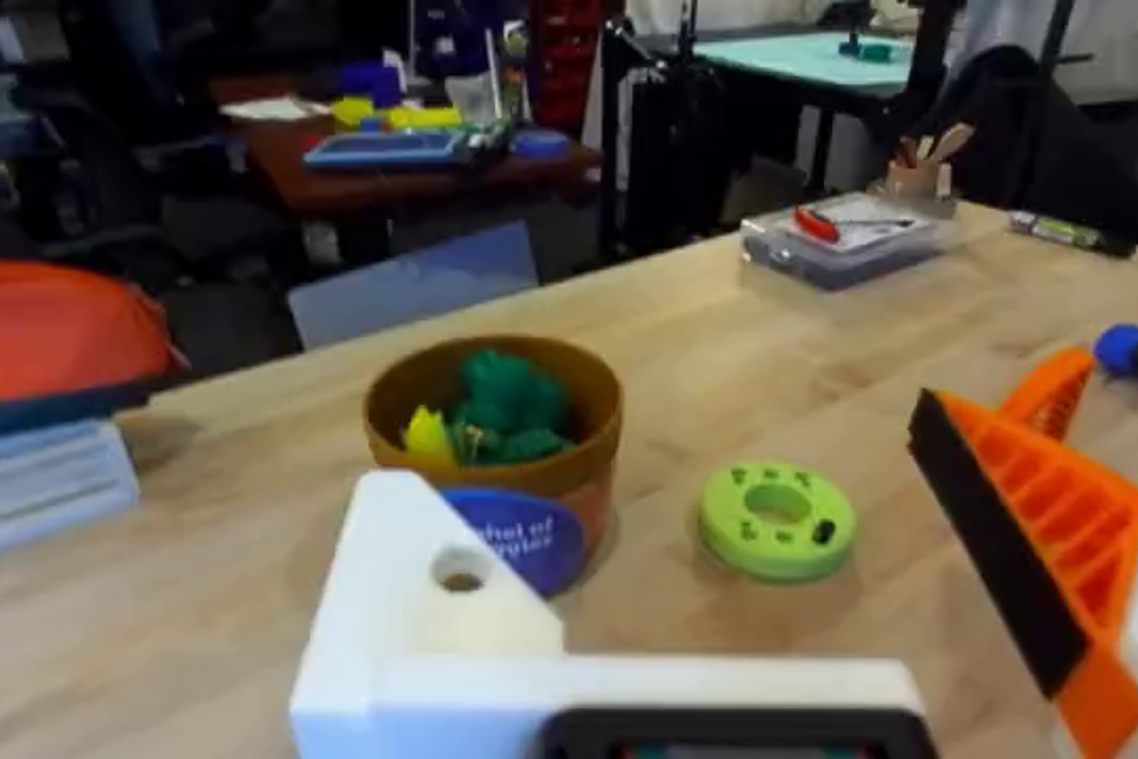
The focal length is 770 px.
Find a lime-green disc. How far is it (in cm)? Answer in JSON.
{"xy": [776, 513], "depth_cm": 46.5}
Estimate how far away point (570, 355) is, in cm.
45.0
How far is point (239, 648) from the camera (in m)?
0.382
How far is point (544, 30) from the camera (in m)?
3.160
